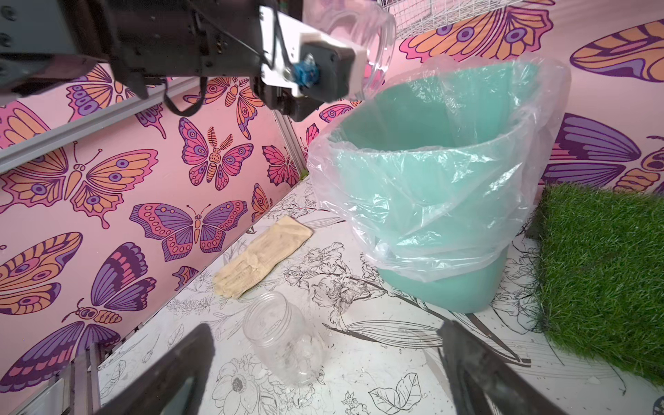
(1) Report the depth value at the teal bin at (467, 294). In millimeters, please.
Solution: Its depth is about 300 millimeters.
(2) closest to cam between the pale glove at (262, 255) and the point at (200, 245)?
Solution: That's the pale glove at (262, 255).
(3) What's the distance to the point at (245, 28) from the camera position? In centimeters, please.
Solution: 19.2 centimeters, roughly.
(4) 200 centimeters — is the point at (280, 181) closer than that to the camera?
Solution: Yes.
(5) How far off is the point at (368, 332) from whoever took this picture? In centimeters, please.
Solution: About 36.1 centimeters from the camera.
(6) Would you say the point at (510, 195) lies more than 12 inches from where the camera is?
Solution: No.
